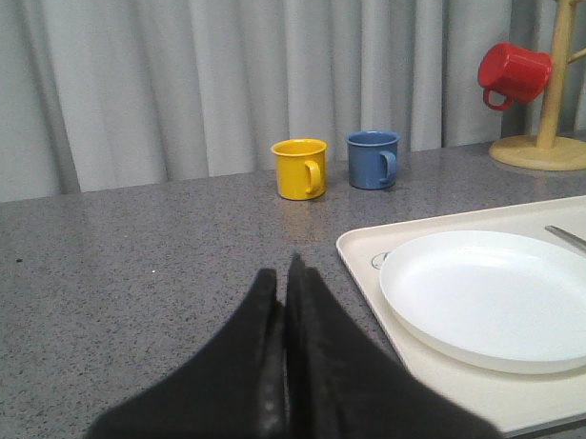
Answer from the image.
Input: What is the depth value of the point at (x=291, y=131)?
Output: About 30.1 inches
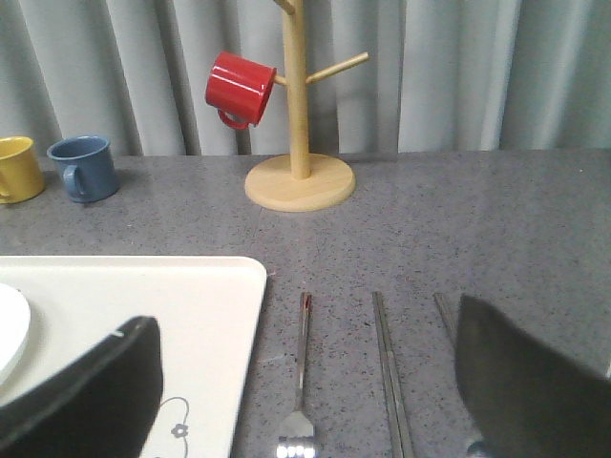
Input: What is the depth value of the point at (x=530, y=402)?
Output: About 3.3 inches
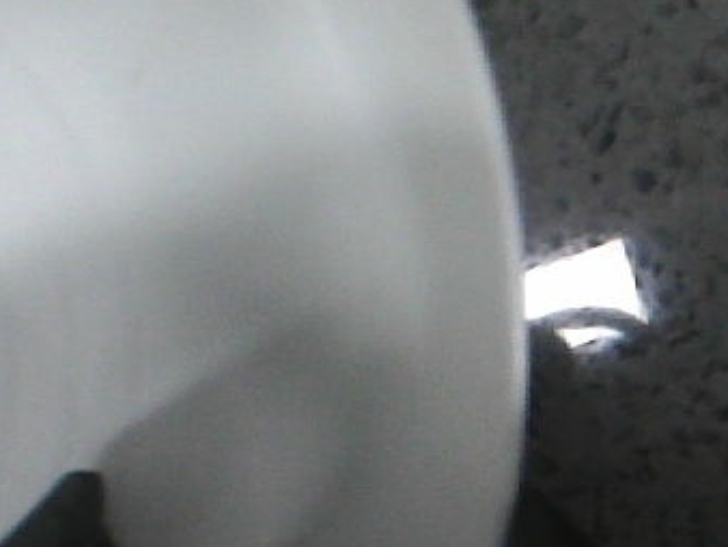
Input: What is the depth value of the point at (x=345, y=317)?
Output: About 4.4 inches
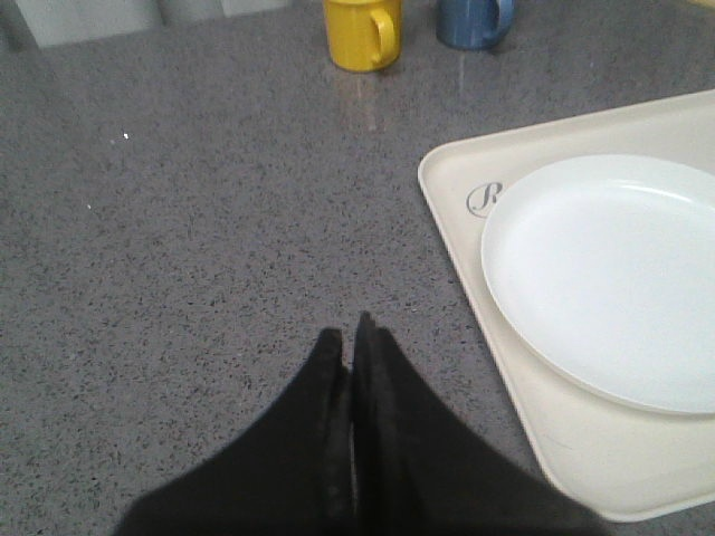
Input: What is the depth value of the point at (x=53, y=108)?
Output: About 20.5 inches
